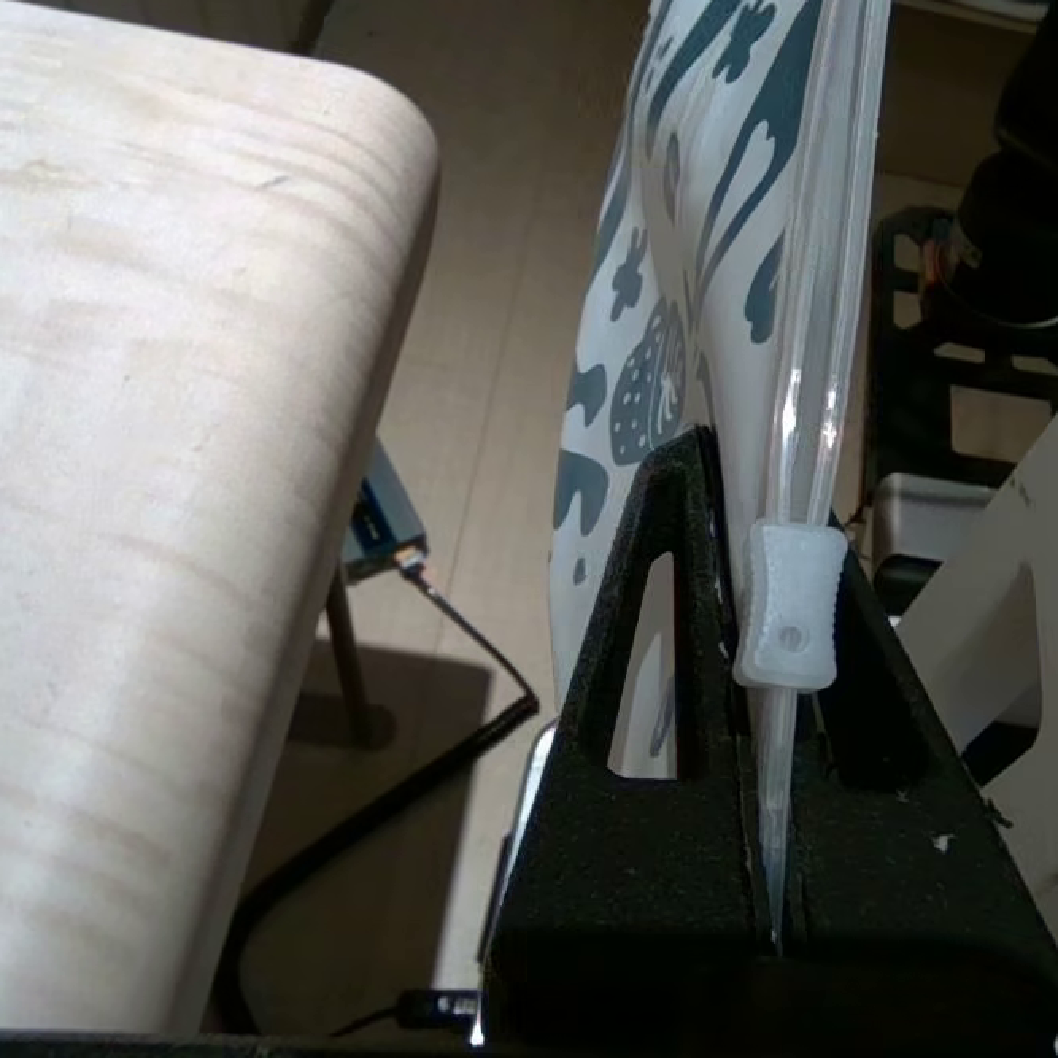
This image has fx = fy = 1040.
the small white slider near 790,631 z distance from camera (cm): 9
